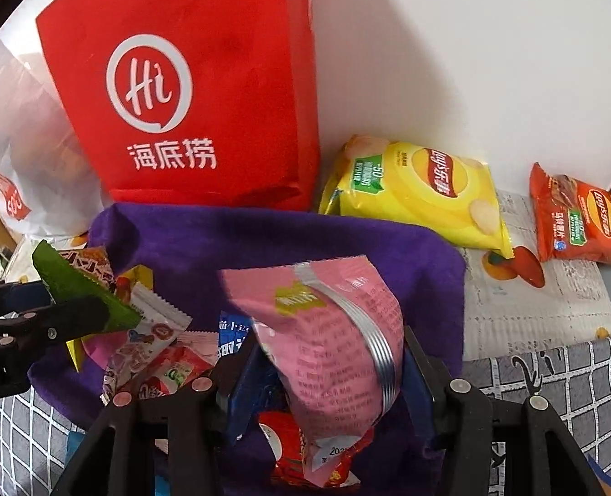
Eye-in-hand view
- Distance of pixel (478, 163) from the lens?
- Around 258 millimetres.
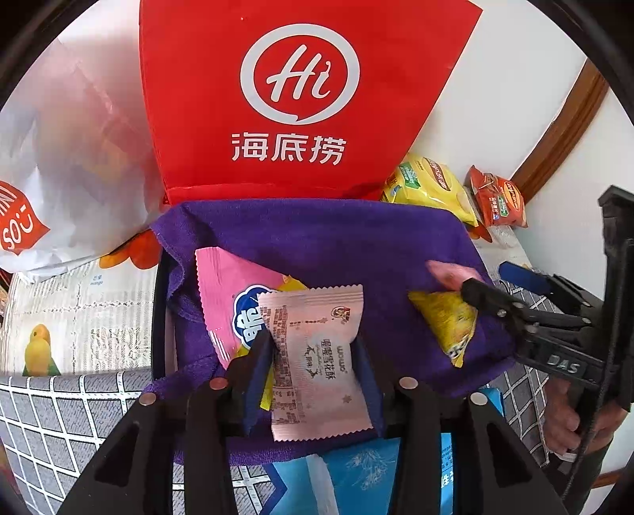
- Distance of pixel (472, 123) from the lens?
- Around 279 millimetres.
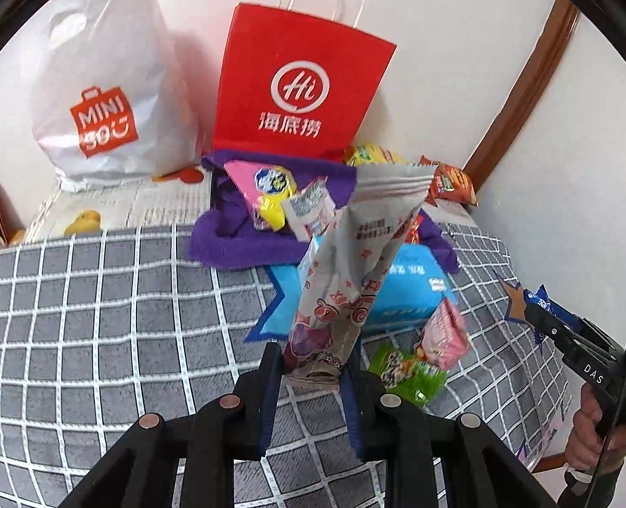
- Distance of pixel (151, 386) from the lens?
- Around 167 millimetres.
